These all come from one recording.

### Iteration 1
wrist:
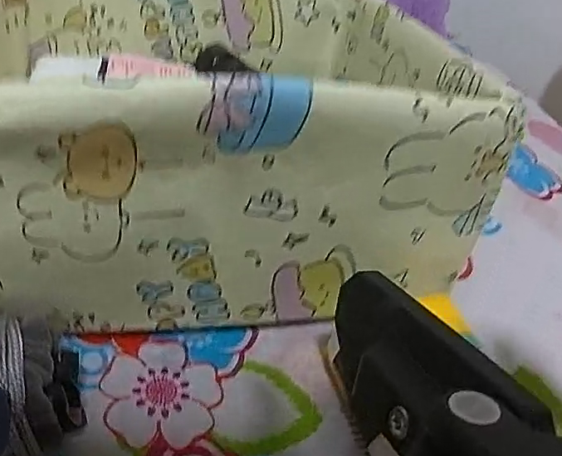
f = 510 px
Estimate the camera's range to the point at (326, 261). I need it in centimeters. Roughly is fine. About 17 cm.
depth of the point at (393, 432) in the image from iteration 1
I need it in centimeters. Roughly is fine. Approximately 7 cm.

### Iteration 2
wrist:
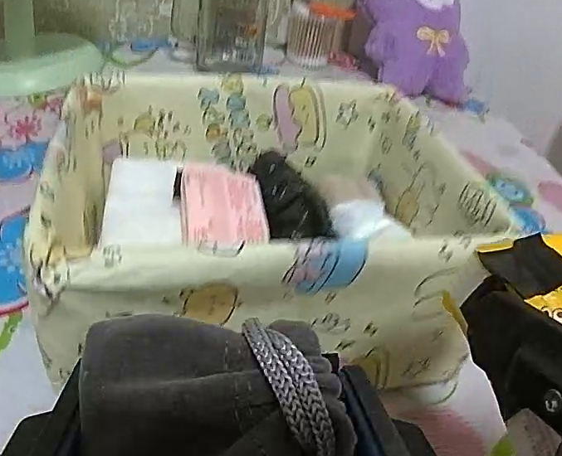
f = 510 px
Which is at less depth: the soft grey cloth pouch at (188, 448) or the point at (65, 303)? The soft grey cloth pouch at (188, 448) is in front.
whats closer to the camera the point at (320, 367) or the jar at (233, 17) The point at (320, 367) is closer to the camera.
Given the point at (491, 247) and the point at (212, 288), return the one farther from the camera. It's the point at (212, 288).
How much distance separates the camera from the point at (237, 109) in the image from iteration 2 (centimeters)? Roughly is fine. About 29 cm from the camera.
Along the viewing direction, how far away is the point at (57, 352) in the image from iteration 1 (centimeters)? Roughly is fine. Its depth is about 14 cm.
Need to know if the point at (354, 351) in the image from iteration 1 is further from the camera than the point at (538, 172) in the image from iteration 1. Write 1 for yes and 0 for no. 0
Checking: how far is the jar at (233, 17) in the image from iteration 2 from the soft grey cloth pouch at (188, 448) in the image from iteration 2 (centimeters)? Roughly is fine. approx 49 cm
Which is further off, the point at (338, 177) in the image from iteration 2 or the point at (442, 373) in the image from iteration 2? The point at (338, 177) in the image from iteration 2, by depth.
